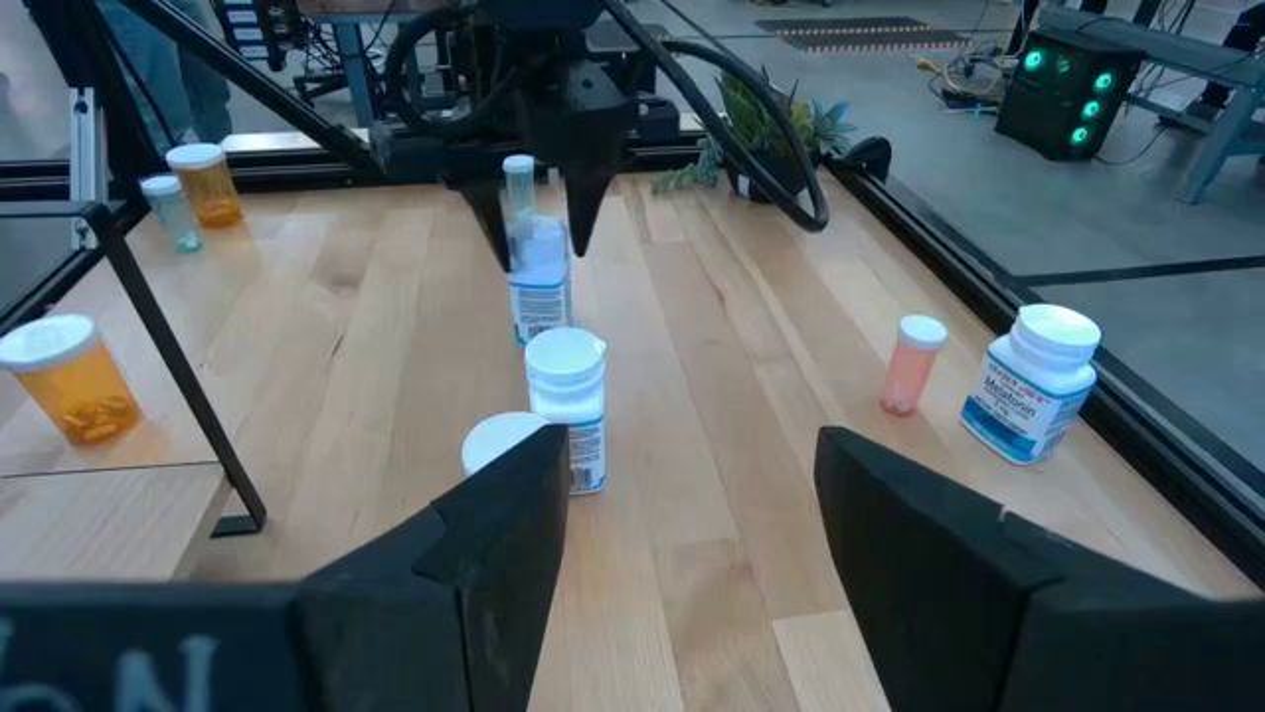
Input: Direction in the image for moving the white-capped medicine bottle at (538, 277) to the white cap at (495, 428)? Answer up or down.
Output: down
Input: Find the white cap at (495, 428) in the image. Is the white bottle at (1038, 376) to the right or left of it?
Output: right
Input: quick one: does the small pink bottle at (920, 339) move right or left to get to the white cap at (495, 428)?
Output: left
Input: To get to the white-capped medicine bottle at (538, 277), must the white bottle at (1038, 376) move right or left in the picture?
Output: left
